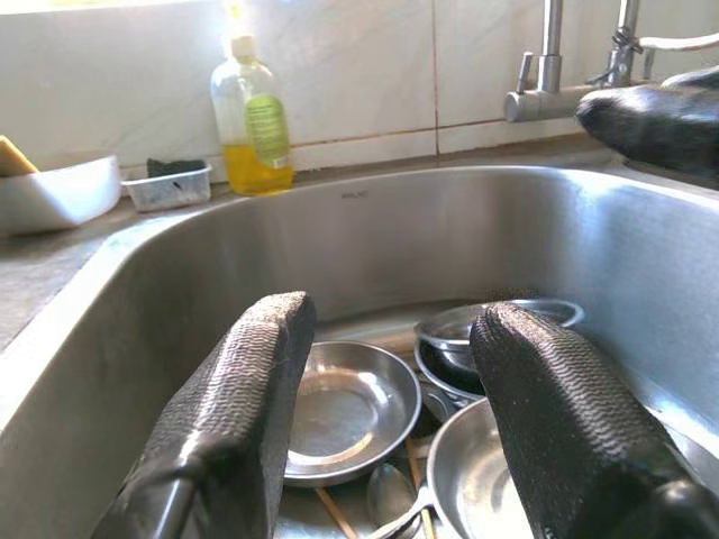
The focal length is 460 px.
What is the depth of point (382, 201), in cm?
52.1
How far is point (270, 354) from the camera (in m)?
0.070
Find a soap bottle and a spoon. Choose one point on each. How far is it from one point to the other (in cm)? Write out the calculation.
Soap bottle: pixel (245, 101), depth ≈ 44.7 cm
Spoon: pixel (390, 493), depth ≈ 35.7 cm
Offset in the image plane ≈ 36.7 cm
Depth offset = 44.7 − 35.7 = 9.0 cm
Straight-line distance = √(offset in the image plane² + depth offset²) = √(36.7² + 9.0²) = 37.8 cm
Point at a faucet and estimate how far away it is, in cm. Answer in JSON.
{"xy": [553, 100], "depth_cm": 46.1}
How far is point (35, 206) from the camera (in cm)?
39.2
